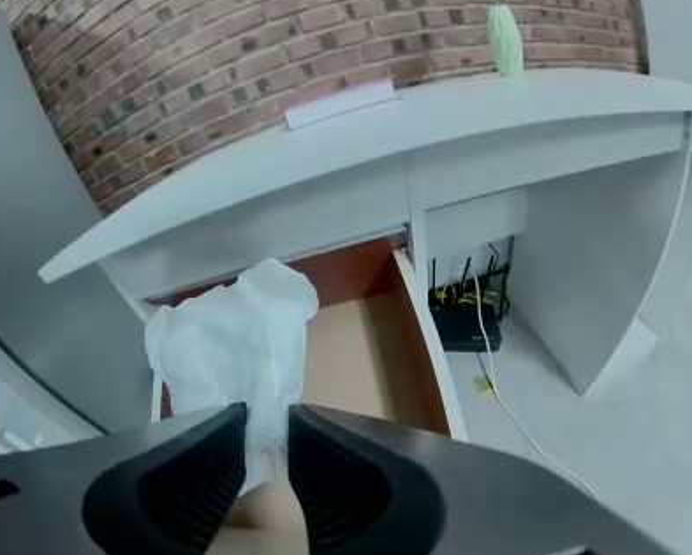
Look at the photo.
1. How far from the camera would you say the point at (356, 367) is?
33.7 cm
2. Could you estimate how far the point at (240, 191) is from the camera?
14.1 cm
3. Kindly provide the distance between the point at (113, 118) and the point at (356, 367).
89.4 cm
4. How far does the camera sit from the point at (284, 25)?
50.6 cm
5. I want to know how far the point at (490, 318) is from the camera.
94.9 cm
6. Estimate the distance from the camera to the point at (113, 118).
49.1 cm
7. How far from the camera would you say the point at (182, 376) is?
10.2 cm
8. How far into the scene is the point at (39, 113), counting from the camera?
33.2 cm
